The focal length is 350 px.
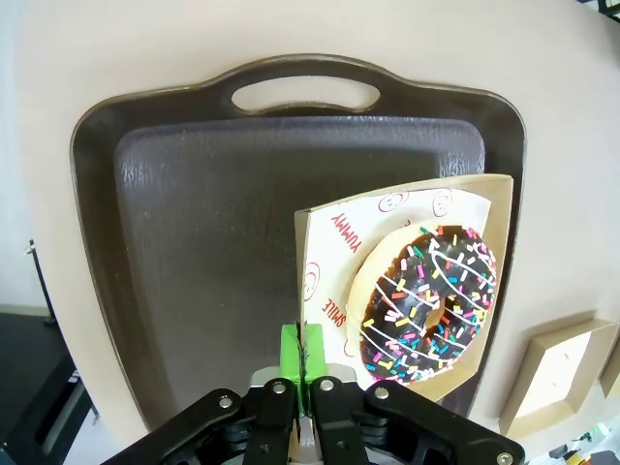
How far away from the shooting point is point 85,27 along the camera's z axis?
0.558 feet

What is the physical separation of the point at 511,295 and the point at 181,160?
0.282 m

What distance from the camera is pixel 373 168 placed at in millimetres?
218

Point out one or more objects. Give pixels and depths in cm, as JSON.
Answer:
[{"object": "shallow box", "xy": [338, 222], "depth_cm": 14.4}, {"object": "chocolate sprinkled donut", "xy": [427, 301], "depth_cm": 15.6}, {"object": "matte brown tray", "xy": [194, 242], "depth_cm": 22.3}]

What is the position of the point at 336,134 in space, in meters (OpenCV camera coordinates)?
(0.017, -0.063, 0.209)

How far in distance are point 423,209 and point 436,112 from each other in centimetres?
8.6

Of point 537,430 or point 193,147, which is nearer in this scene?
point 193,147

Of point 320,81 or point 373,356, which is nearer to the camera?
point 373,356

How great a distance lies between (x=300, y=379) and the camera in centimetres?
11.1

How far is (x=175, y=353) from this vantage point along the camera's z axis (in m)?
0.250

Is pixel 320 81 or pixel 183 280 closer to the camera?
pixel 320 81

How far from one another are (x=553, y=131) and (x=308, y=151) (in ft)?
0.651

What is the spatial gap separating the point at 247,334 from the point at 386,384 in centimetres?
16.8

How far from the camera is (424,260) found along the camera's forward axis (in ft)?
0.499

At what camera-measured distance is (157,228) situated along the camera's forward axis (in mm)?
218

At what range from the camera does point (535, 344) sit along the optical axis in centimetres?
28.1

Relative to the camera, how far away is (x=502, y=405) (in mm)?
318

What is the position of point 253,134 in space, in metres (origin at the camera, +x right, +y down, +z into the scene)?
(-0.034, -0.062, 0.205)
